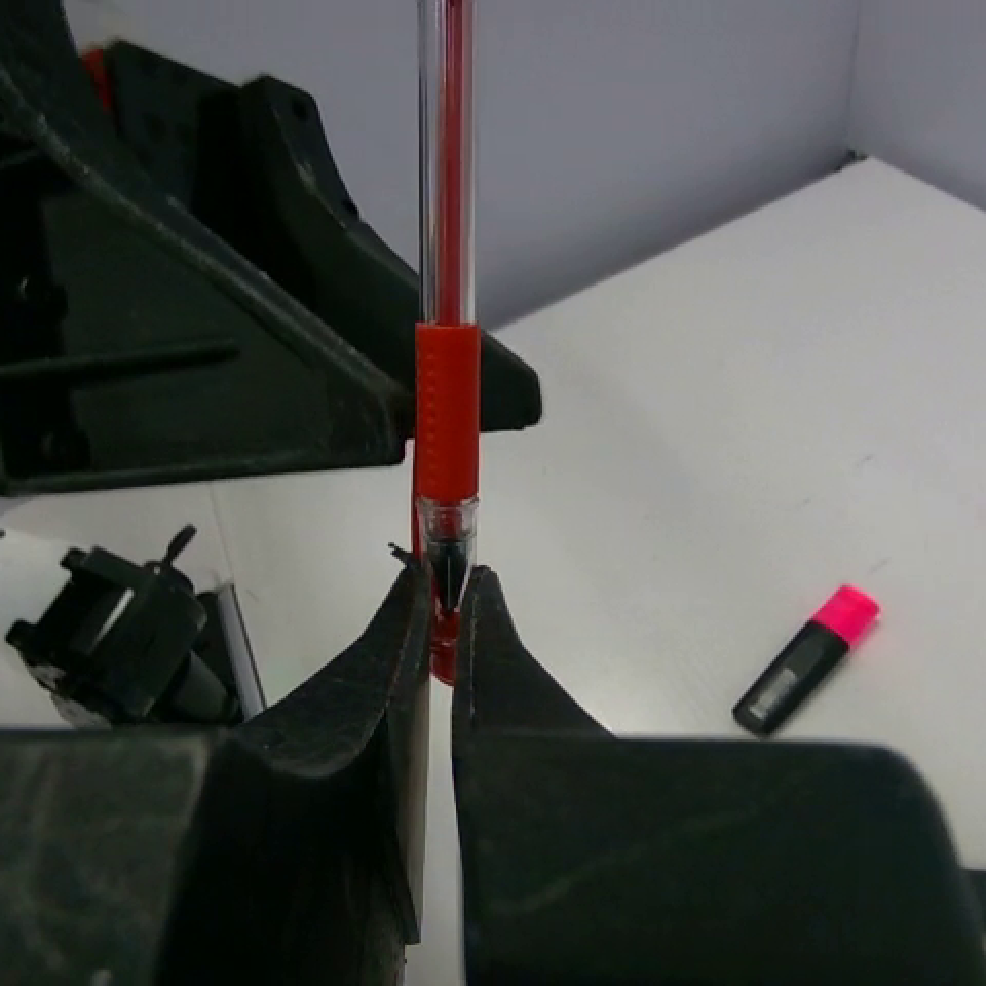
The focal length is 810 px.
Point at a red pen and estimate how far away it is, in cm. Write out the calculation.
Position in the image: (448, 339)
Endpoints: (415, 341), (479, 342)
Size in pixels = √((479 − 415)² + (342 − 341)²) = 64 px
Actual size ≈ 1.0 cm
Distance from the camera = focal length × actual size ÷ size in pixels = 810 × 1.0 ÷ 64 = 12.7 cm
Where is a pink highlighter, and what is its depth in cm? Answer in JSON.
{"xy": [849, 615], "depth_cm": 45.7}
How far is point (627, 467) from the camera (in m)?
0.59
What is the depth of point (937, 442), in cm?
54.0
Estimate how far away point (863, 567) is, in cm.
49.2
